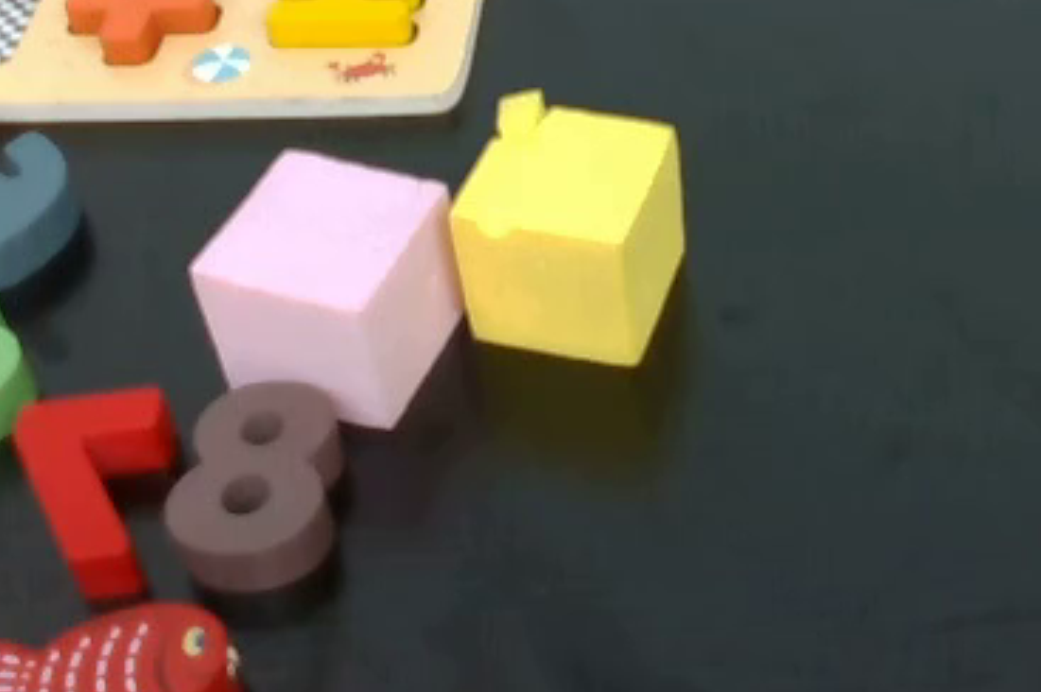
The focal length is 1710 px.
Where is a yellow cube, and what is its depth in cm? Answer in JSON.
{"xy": [574, 236], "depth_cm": 33.4}
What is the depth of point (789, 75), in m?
0.42
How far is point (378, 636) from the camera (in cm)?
30.7
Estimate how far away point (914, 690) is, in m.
0.30
